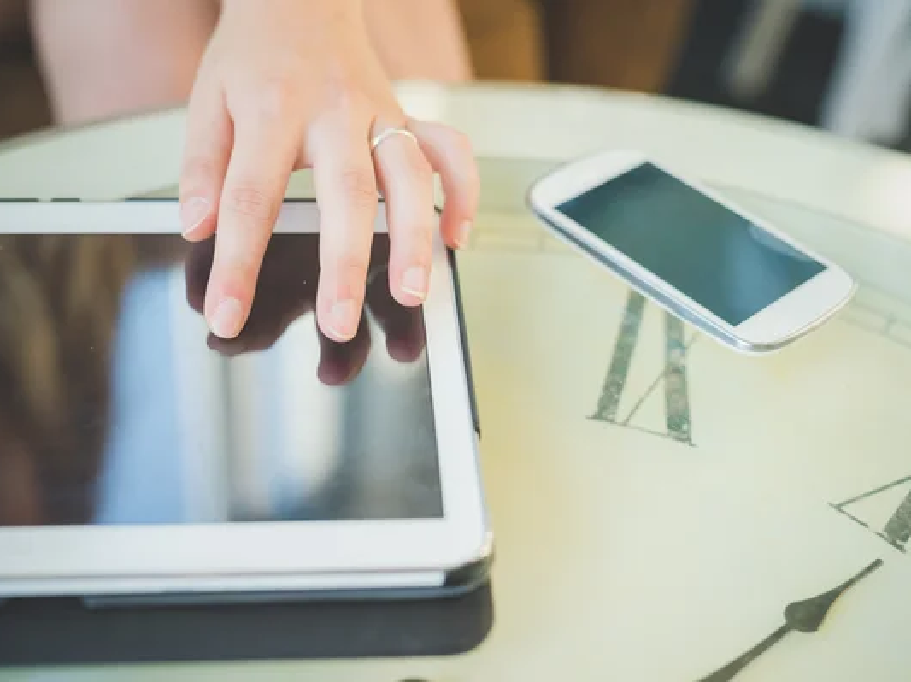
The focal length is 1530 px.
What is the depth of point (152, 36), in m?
0.665
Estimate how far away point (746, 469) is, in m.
0.519
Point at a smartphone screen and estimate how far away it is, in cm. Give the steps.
Pixel: (691, 241)
Edge pixels: (581, 194), (793, 289)
Size in pixels = √((793 - 581)² + (289 - 194)²) = 232 px
Real size ≈ 8.7 cm
Depth = focal length · real size / size in pixels = 1530 · 8.7 / 232 = 57.4 cm
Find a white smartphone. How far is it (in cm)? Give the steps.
Pixel: (693, 250)
Edge pixels: (542, 178), (826, 318)
Size in pixels = √((826 - 542)² + (318 - 178)²) = 317 px
Real size ≈ 11.7 cm
Depth = focal length · real size / size in pixels = 1530 · 11.7 / 317 = 56.5 cm
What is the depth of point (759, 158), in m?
0.622
